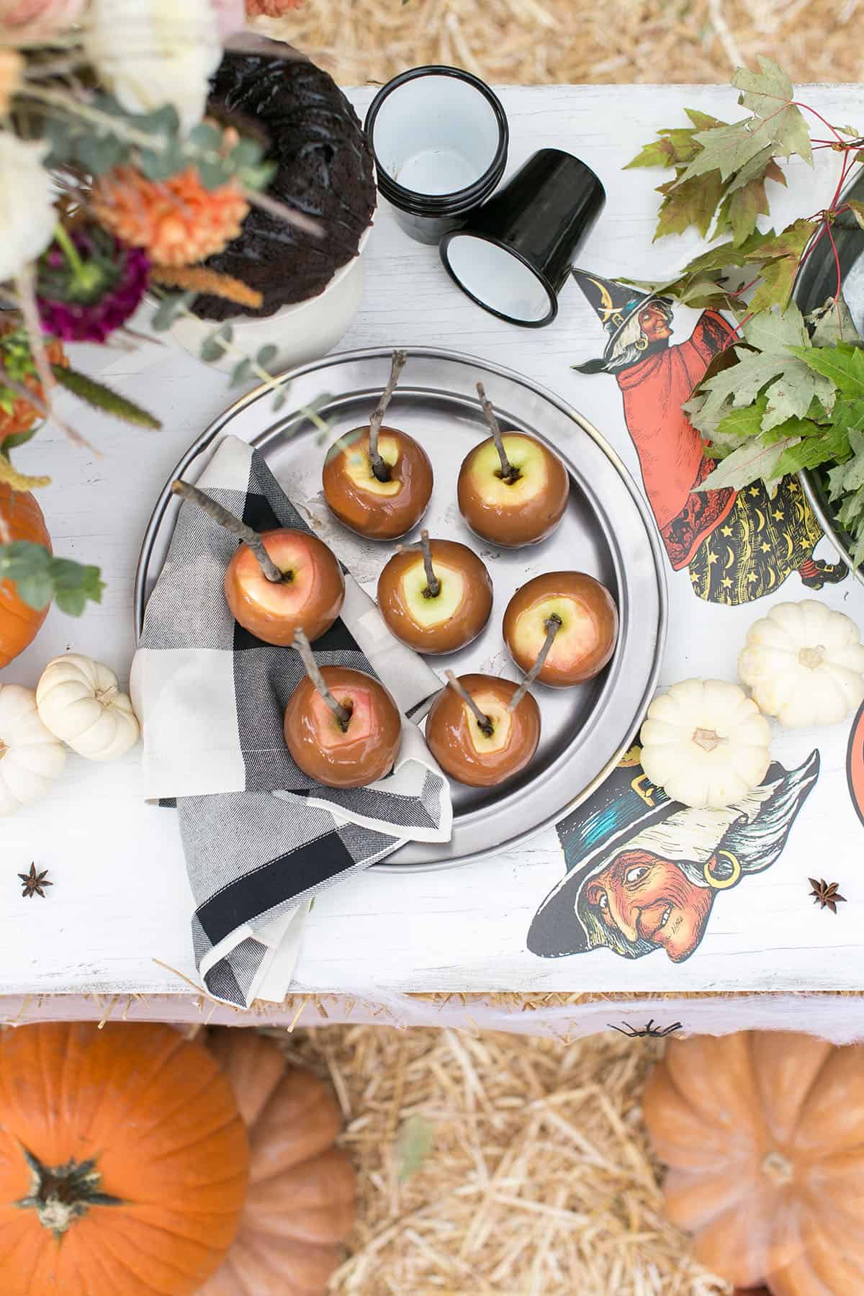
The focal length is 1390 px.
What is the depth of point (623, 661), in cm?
89.0
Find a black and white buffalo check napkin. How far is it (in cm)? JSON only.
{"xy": [249, 756], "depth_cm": 85.5}
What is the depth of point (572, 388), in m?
0.946
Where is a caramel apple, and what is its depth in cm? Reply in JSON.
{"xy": [379, 474], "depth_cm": 85.5}
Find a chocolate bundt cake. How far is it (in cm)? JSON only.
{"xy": [298, 181], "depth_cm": 75.3}
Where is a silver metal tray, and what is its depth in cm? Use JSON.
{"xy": [578, 546], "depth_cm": 91.6}
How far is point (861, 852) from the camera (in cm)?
89.8
